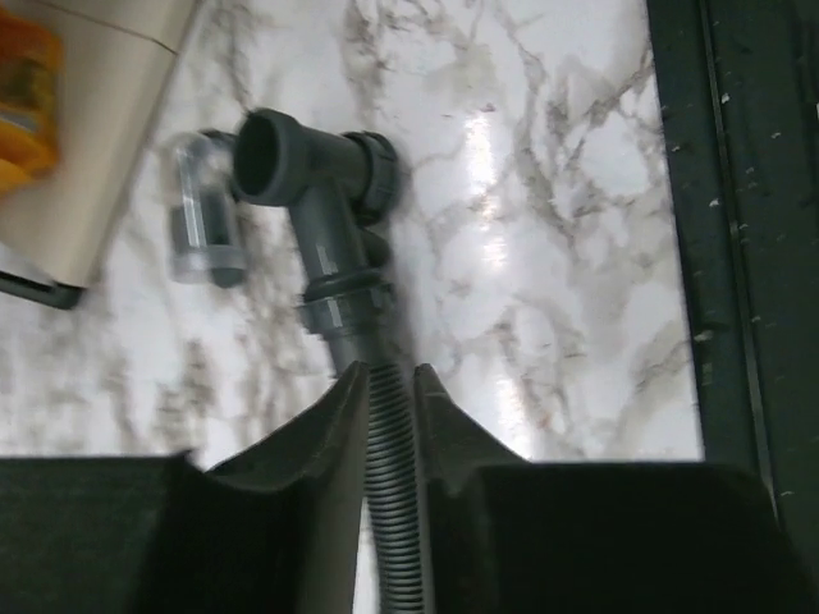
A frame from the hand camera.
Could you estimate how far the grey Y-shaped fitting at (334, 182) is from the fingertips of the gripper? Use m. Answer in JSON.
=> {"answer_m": 0.205}
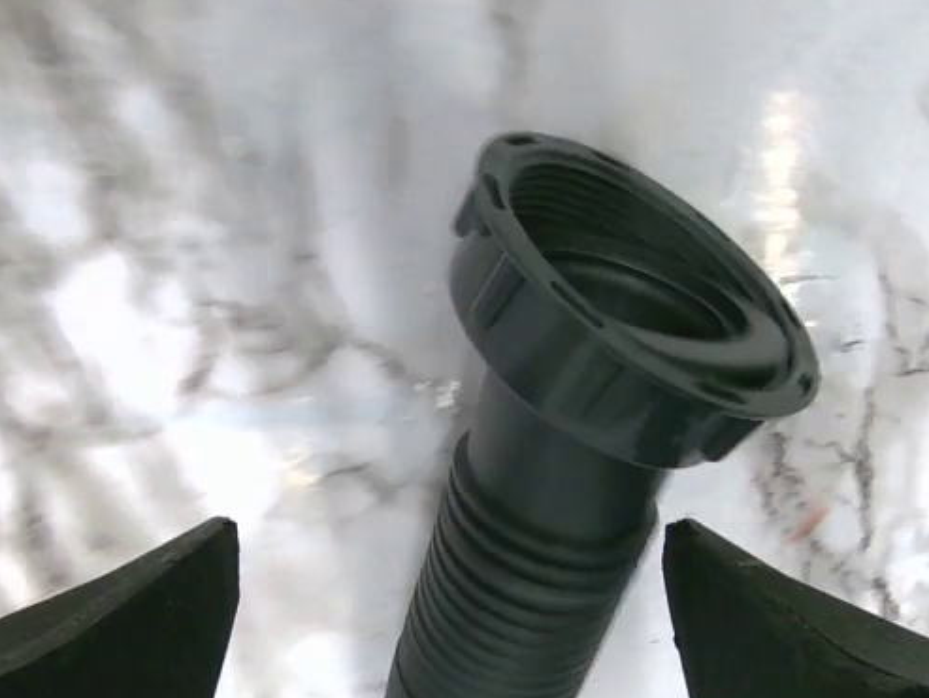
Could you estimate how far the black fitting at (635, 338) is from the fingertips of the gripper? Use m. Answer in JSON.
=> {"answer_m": 0.060}
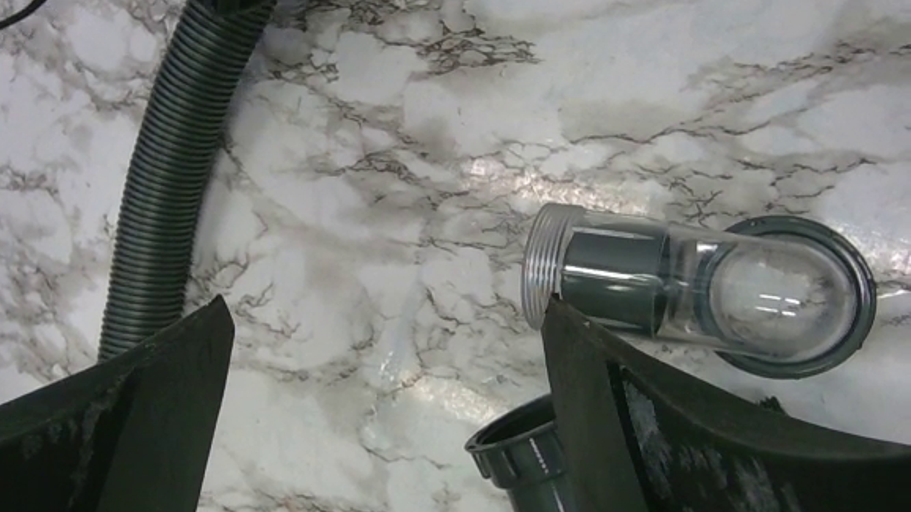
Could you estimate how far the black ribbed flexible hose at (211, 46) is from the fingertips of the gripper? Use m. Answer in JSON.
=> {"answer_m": 0.272}
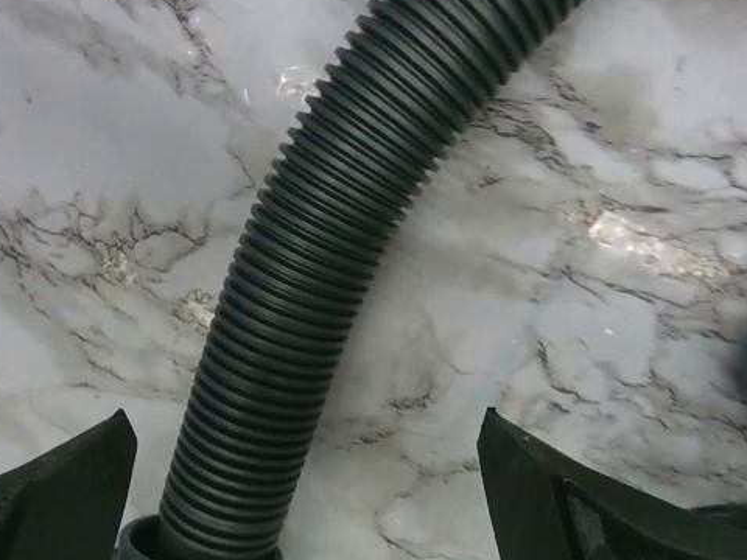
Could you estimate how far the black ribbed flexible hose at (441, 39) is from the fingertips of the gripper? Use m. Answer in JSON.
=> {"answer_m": 0.113}
